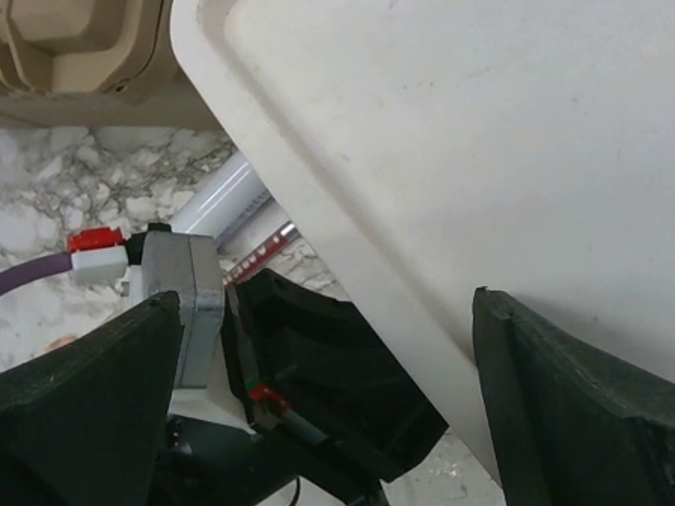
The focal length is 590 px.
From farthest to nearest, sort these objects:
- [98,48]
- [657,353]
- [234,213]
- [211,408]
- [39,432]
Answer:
[234,213] → [98,48] → [211,408] → [657,353] → [39,432]

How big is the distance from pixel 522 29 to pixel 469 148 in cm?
3.4

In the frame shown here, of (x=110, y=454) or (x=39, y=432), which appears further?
(x=110, y=454)

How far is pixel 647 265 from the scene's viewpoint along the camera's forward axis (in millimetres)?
132

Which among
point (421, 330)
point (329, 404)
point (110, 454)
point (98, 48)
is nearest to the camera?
point (110, 454)

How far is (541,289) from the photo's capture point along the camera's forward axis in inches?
5.66

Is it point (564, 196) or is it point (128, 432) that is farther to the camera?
point (564, 196)

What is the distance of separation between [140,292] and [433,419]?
0.154m

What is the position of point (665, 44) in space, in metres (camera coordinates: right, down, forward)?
(0.076, -0.049, 0.133)

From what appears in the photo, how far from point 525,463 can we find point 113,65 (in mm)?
293

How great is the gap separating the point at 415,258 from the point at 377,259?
0.011m

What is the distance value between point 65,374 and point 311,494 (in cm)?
38.1

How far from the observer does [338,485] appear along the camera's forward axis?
25.3cm

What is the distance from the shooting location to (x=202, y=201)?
1.520ft

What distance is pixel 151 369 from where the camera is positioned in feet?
0.425

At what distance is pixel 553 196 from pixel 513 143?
0.018m

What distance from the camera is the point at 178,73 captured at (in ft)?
1.134

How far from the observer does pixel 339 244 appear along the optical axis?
164 mm

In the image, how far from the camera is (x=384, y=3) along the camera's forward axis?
173mm

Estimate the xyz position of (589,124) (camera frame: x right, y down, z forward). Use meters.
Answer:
(0.061, -0.031, 0.140)

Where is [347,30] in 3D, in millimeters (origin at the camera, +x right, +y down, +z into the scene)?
(3, -69, 179)

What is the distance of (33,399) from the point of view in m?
0.084

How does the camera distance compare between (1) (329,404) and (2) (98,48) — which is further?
(2) (98,48)
